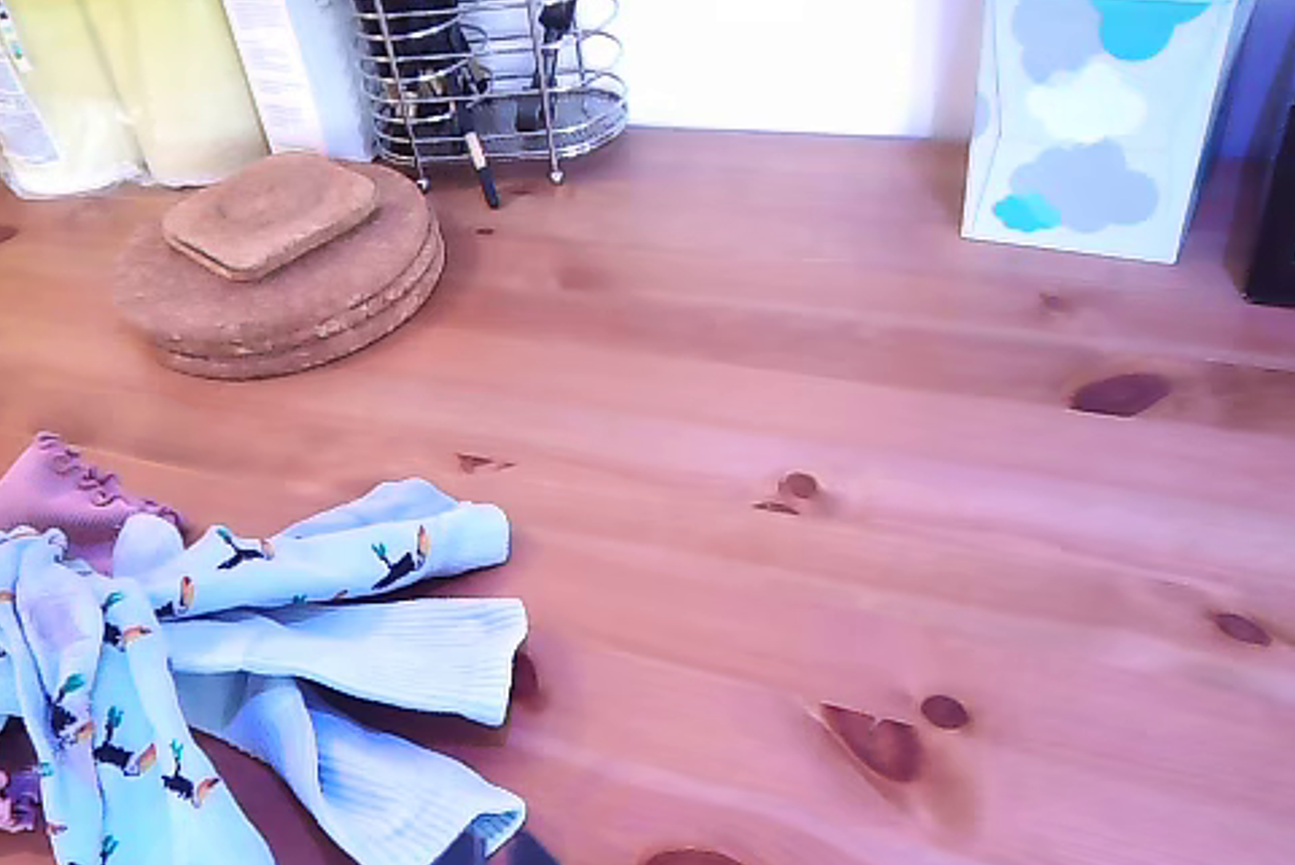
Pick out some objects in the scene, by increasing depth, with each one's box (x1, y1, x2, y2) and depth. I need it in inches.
1. round cork coaster: [159, 234, 444, 380]; 25.3 in
2. square cork coaster: [162, 154, 377, 280]; 25.8 in
3. round cork coaster: [113, 164, 433, 356]; 25.9 in

